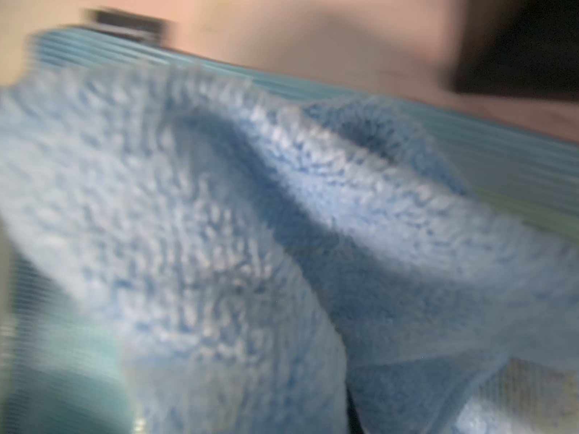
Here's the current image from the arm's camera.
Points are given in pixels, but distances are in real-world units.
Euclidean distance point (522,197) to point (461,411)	8.2 centimetres.
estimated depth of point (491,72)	8.1 centimetres.
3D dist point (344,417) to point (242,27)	14.0 centimetres.
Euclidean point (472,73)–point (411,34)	2.6 centimetres.
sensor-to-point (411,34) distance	8.6 centimetres.
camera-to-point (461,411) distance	9.2 centimetres.
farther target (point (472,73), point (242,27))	Point (242,27).
